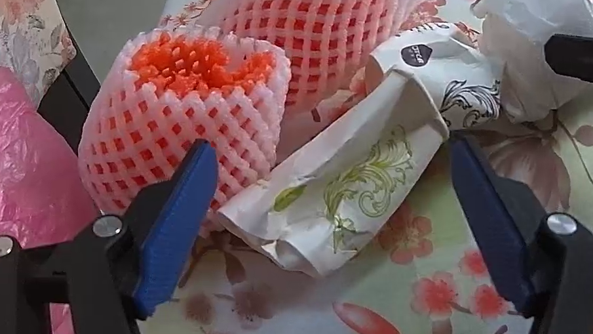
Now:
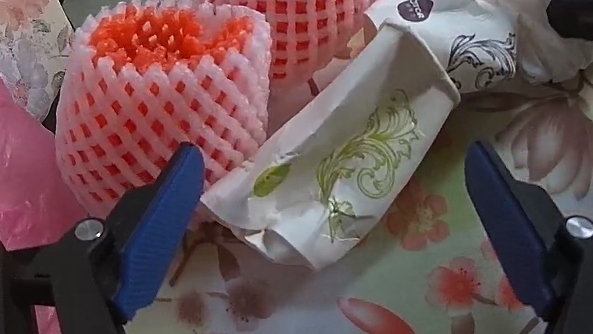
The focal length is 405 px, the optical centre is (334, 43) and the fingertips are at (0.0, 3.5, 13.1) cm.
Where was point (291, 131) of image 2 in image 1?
[306, 157]
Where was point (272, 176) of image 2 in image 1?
[290, 195]
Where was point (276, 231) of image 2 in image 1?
[288, 241]
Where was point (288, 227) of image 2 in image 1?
[298, 238]
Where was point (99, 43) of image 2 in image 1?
[142, 69]
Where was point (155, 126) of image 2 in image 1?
[185, 144]
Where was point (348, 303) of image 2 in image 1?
[343, 307]
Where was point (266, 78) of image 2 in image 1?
[282, 107]
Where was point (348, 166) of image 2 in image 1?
[352, 189]
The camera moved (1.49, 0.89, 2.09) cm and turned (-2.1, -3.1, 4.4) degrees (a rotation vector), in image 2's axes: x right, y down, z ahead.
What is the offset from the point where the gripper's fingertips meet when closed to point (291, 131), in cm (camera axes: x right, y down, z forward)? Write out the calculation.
Same point in image 1: (306, 157)
Lens distortion: small
Corrected for the turn = (306, 157) rotated by (2.1, 3.1, -4.4) degrees = (336, 142)
Parallax in x = 336 − 291 = 45 px
Pixels from centre = 336 − 334 = 2 px
Depth = (focal length × move right − pixels from centre × move ahead) ÷ parallax = (405 × 1.49 − 2 × 2.09) ÷ 45 = (603.45 − 4.18) ÷ 45 = 599.27 ÷ 45 = 13.3 cm
Right of the camera = (x − centre x) × depth ÷ focal length = (291 − 334) × 13.3 ÷ 405 = -1.4 cm
Down from the camera = (y − centre y) × depth ÷ focal length = (131 − 43) × 13.3 ÷ 405 = 2.9 cm
Offset = (right, down, depth) − fingertips = (-1.4, 2.9, 13.3) − (0.0, 3.5, 13.1) = (-1.4, -0.6, 0.2) cm
Would closing now pinch that exact spot? yes
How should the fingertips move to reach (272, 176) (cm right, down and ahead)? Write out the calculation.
Same point in image 1: (290, 195)
Lens distortion: small
Corrected for the turn = (290, 195) rotated by (2.1, 3.1, -4.4) degrees = (323, 180)
Parallax in x = 323 − 272 = 51 px
Pixels from centre = 323 − 334 = -11 px
Depth = (focal length × move right − pixels from centre × move ahead) ÷ parallax = (405 × 1.49 − (-11) × 2.09) ÷ 51 = (603.45 − (-22.99)) ÷ 51 = 626.44 ÷ 51 = 12.3 cm
Right of the camera ≈ -1.9 cm
Down from the camera ≈ 4.2 cm
Offset = (right, down, depth) − fingertips = (-1.9, 4.2, 12.3) − (0.0, 3.5, 13.1) = (-1.9, 0.7, -0.8) cm
Would closing now pinch that exact spot? yes
